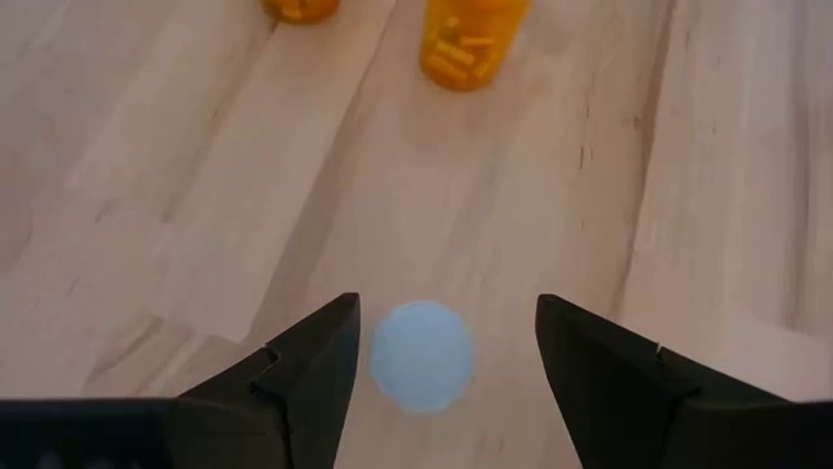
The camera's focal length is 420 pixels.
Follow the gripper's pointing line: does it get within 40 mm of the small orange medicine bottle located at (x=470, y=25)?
No.

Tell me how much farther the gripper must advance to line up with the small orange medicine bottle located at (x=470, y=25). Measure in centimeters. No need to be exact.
~9 cm.

